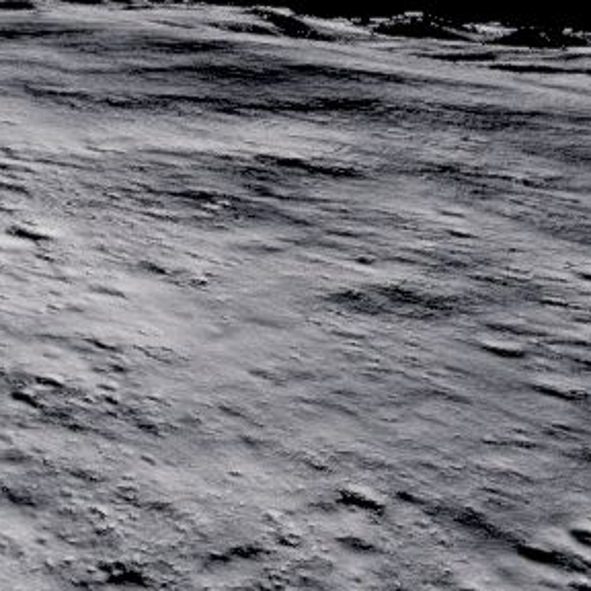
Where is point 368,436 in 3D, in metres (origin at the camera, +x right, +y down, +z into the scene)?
(1.44, 2.88, 13.24)

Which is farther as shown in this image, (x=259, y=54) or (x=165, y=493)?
(x=259, y=54)

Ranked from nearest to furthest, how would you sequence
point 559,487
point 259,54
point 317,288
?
1. point 559,487
2. point 317,288
3. point 259,54

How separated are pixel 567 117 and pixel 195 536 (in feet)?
183

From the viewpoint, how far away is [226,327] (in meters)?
17.0

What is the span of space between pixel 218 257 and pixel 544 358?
414 inches

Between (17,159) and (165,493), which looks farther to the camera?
(17,159)

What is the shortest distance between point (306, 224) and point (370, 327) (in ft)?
31.0

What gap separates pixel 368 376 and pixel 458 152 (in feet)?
100

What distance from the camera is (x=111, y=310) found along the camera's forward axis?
54.8 feet

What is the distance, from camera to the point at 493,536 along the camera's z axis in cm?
1100

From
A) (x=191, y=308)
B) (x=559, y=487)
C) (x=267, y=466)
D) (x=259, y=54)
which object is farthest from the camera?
(x=259, y=54)

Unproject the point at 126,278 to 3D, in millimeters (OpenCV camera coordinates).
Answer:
(-5017, -462, 19062)

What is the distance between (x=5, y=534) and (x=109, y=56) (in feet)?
230

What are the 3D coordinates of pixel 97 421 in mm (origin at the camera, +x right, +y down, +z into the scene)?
(-3750, 2395, 11988)

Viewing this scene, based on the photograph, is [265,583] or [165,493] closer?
[265,583]

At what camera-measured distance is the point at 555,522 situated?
11592mm

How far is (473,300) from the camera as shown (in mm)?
21145

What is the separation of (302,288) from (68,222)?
8.96 metres

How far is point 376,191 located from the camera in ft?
108

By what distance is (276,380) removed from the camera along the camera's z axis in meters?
14.8

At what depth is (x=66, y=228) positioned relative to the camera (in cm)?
2233

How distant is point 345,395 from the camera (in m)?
14.6
